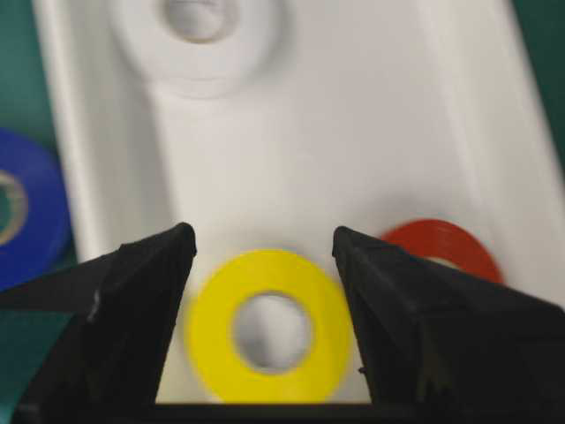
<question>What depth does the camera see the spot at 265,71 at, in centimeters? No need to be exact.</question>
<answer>30 centimetres</answer>
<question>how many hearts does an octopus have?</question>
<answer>An octopus has three hearts.</answer>
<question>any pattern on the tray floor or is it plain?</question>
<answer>The tray floor looks plain white, with no visible pattern.</answer>
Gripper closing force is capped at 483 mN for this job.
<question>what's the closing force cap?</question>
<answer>483 mN</answer>
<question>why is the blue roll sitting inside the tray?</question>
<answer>It isn't, it's outside the tray on the left.</answer>
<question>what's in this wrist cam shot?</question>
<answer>Two black gripper fingers are over a white tray holding white, yellow and red tape-like rolls, with a blue one outside it on a dark green surface.</answer>
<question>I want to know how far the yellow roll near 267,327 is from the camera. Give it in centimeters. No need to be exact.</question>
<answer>27 centimetres</answer>
